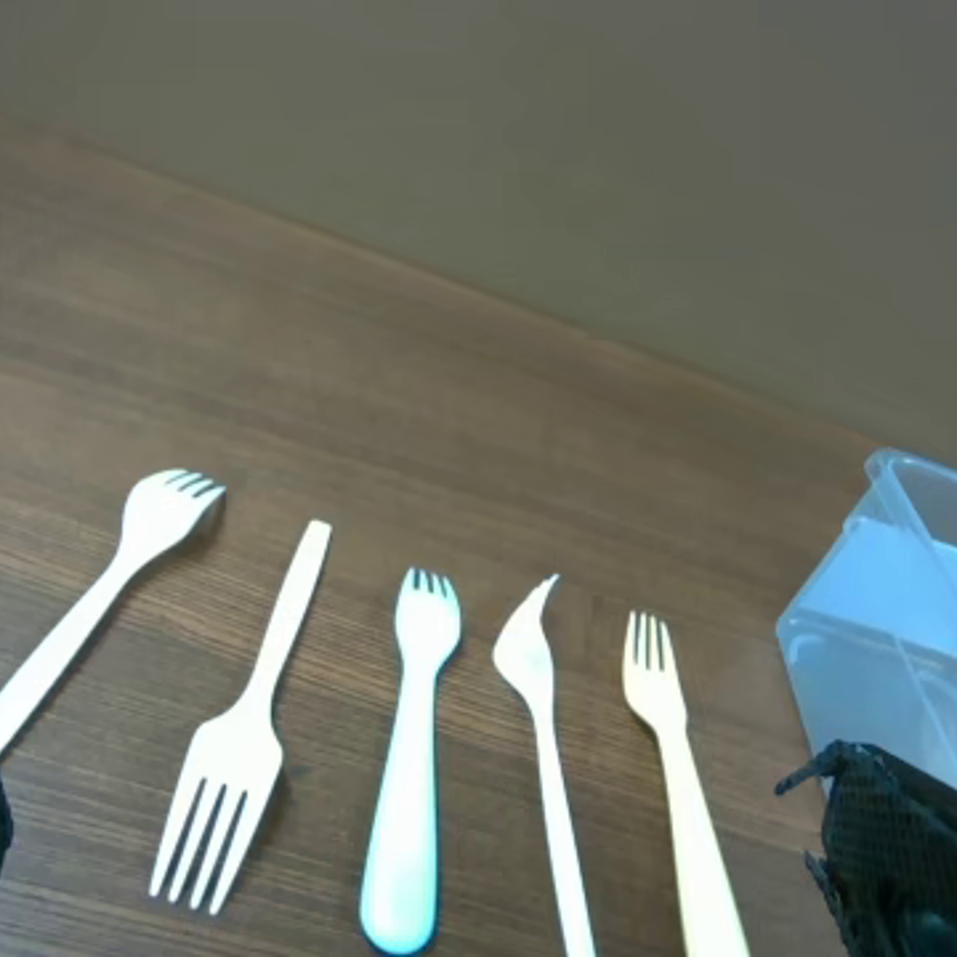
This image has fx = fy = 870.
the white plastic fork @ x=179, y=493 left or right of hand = left
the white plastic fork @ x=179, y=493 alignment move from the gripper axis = 9.4 cm to the left; 8.1 cm down
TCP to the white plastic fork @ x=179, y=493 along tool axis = 23.0 cm
